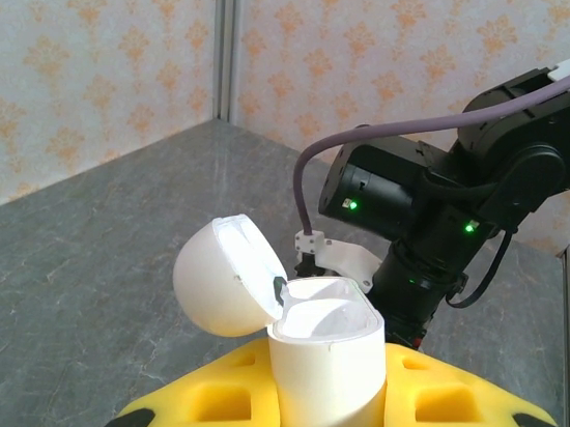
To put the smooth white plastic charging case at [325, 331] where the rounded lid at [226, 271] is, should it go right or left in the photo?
left
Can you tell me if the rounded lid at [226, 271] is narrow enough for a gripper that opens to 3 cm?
Yes
